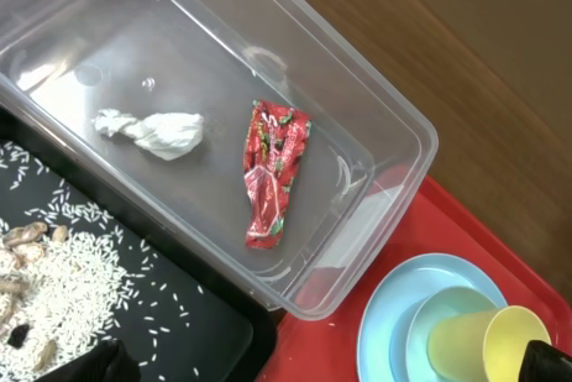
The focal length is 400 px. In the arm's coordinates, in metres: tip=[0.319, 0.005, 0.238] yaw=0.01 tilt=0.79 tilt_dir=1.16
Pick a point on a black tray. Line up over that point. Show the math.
Black tray: pixel (225, 344)
Spot straight below the gripper: (210, 332)
Gap right in the image ≈ 0.012 m
Gap up in the image ≈ -0.008 m
Image right, in the arm's axes = (cos(yaw), sin(yaw)) = (cos(0.01), sin(0.01)) = (1.000, 0.010)
Image up, in the arm's axes = (-sin(yaw), cos(yaw)) = (-0.010, 1.000)
Move = gap right × image right + gap up × image up = 0.012 × (1.000, 0.010) + (-0.008) × (-0.010, 1.000) = (0.012, -0.008) m
Goal = tip + move = (0.319, 0.005) + (0.012, -0.008) = (0.331, -0.003) m
Distance to move = √(0.012² + (-0.008)²) = 0.014 m
Lined up already (within 0.02 m)? 0.014 < 0.02, so yes
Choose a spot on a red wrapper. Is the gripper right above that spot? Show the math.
Red wrapper: pixel (281, 124)
Spot straight below the gripper: (210, 332)
Gap right in the image ≈ 0.046 m
Gap up in the image ≈ 0.183 m
Image right, in the arm's axes = (cos(yaw), sin(yaw)) = (cos(0.01), sin(0.01)) = (1.000, 0.010)
Image up, in the arm's axes = (-sin(yaw), cos(yaw)) = (-0.010, 1.000)
Move = gap right × image right + gap up × image up = 0.046 × (1.000, 0.010) + 0.183 × (-0.010, 1.000) = (0.044, 0.183) m
Goal = tip + move = (0.319, 0.005) + (0.044, 0.183) = (0.363, 0.188) m
Distance to move = √(0.044² + 0.183²) = 0.188 m
Lined up (within 0.02 m)? 0.188 ≥ 0.02, so no
